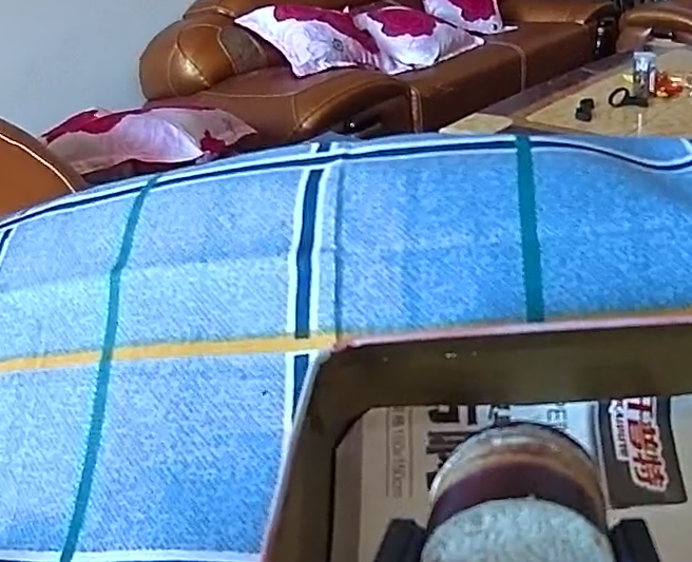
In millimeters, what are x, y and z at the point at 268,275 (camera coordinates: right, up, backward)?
(-28, 2, -231)

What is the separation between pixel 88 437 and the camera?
216 mm

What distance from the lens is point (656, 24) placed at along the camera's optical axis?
276.2 cm

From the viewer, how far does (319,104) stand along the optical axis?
1828mm

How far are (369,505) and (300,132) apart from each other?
5.497ft

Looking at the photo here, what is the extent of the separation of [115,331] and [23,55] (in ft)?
7.28

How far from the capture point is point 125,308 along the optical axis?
0.24 meters

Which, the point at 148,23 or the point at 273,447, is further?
the point at 148,23

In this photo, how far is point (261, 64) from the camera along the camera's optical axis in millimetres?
2168

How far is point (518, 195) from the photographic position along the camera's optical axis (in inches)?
8.73

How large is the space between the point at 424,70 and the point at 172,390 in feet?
7.09

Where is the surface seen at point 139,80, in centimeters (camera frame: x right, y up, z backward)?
(-82.8, 77.8, -234.4)

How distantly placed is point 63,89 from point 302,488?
236.9 cm

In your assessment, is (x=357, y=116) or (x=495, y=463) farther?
(x=357, y=116)

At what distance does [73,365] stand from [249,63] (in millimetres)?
2097

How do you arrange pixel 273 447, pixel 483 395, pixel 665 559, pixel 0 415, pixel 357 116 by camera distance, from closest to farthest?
1. pixel 665 559
2. pixel 483 395
3. pixel 273 447
4. pixel 0 415
5. pixel 357 116

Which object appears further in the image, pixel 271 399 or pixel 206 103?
pixel 206 103

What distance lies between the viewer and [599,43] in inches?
114.41

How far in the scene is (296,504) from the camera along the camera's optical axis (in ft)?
0.45

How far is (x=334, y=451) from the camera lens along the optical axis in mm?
182

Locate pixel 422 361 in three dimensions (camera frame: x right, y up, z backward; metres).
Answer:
(0.021, -0.022, -0.175)

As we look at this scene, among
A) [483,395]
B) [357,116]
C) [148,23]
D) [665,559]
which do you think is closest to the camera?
[665,559]

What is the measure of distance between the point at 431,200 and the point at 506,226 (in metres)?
0.03
